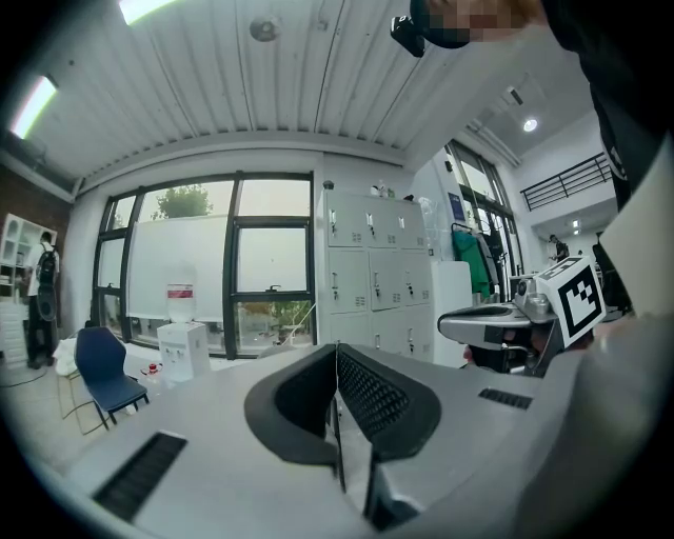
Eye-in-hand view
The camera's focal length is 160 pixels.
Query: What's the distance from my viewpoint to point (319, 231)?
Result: about 1.29 m
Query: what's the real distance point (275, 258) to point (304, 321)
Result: about 0.81 m
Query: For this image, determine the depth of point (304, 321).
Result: about 1.78 m
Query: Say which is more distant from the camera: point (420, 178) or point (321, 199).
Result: point (420, 178)
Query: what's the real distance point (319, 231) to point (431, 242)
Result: about 1.03 m
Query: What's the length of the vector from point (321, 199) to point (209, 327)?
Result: about 1.86 m
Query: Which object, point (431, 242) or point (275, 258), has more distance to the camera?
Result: point (275, 258)
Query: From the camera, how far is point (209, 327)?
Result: about 1.49 m
